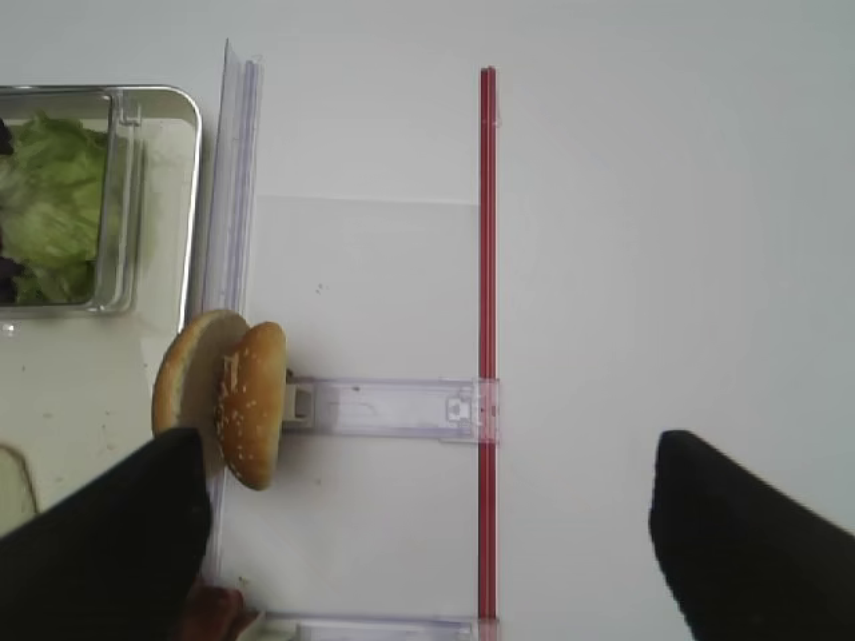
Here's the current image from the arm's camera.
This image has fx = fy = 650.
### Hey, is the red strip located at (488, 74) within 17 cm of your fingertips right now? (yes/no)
no

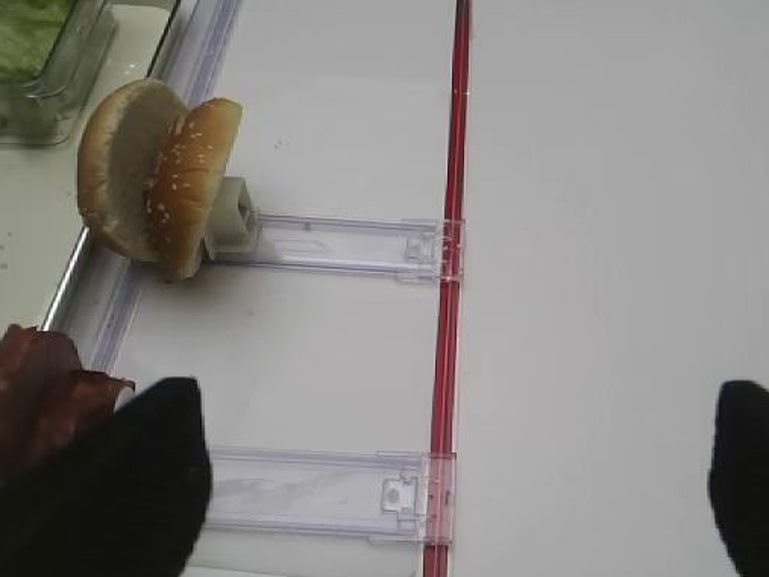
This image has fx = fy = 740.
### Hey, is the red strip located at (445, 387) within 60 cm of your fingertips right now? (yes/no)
yes

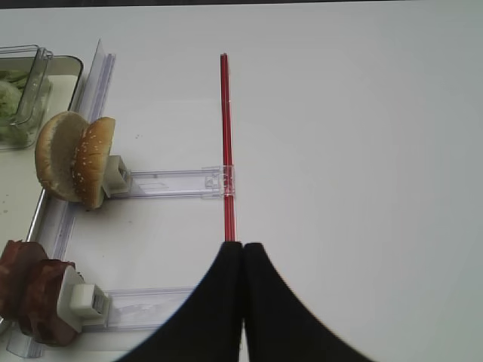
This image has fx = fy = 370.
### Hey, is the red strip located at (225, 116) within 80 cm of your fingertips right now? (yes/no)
yes

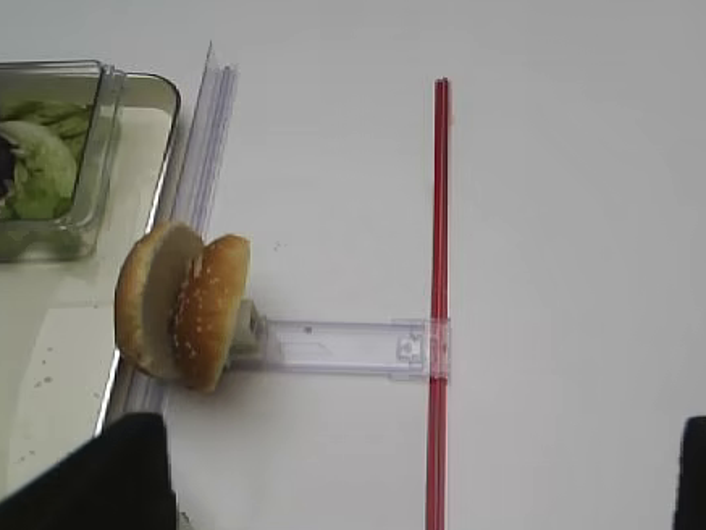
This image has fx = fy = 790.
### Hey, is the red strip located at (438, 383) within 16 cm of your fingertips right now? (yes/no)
no

